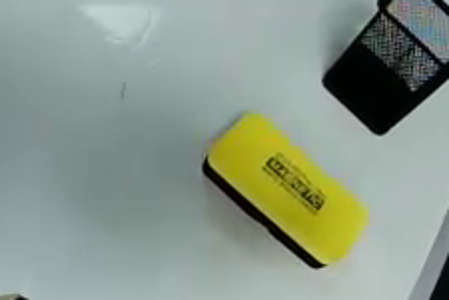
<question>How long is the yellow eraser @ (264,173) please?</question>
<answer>About 11.0 centimetres</answer>
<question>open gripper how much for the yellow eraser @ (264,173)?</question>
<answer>About 5.2 centimetres</answer>
